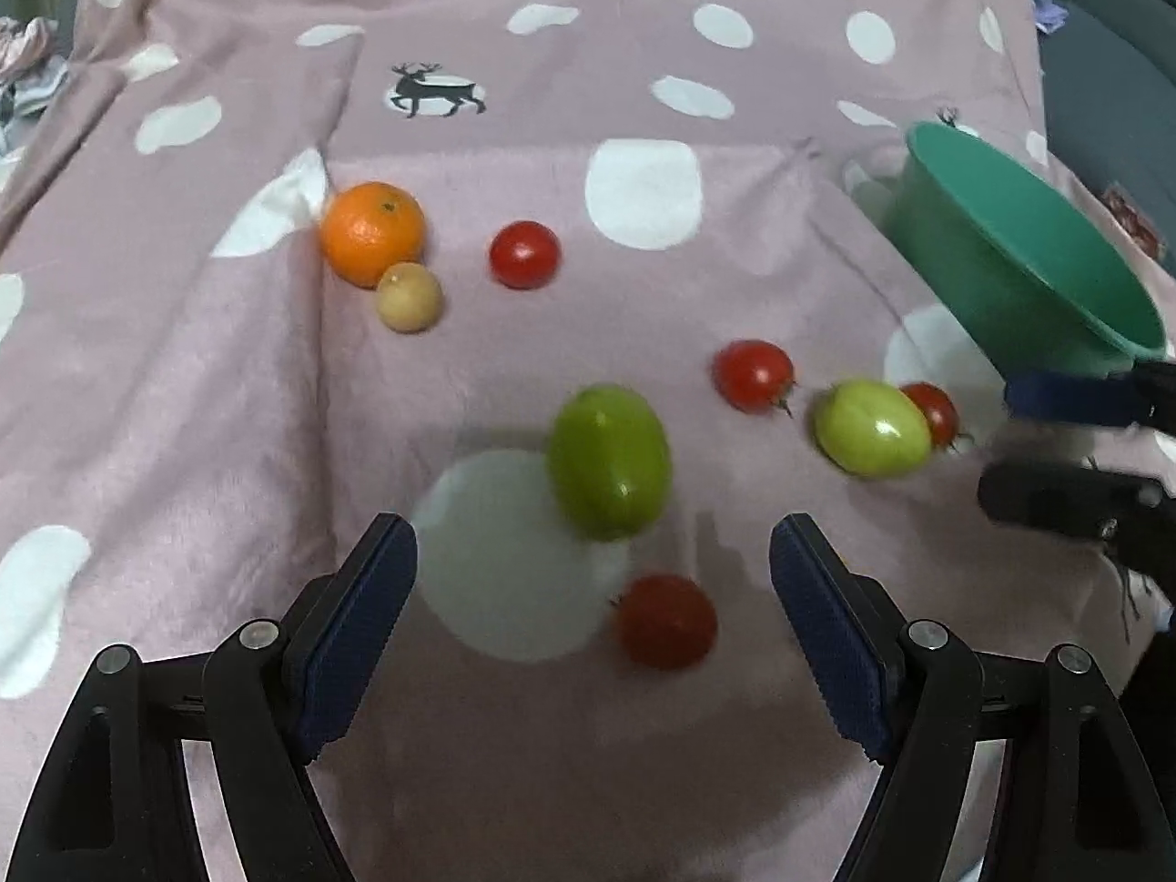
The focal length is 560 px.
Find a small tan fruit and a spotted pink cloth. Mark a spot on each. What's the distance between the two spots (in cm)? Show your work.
Small tan fruit: at (410, 296), depth ≈ 19.7 cm
Spotted pink cloth: at (146, 387), depth ≈ 15.7 cm
Difference in the image plane ≈ 10.2 cm
Depth difference = 19.7 − 15.7 = 4.0 cm
Distance = √(difference in the image plane² + depth difference²) = √(10.2² + 4.0²) = 11.0 cm
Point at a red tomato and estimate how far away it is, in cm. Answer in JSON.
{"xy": [666, 621], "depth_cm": 13.4}
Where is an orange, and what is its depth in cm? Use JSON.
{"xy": [373, 232], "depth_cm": 20.1}
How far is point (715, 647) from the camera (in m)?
0.151
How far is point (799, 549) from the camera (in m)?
0.096
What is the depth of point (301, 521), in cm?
12.8
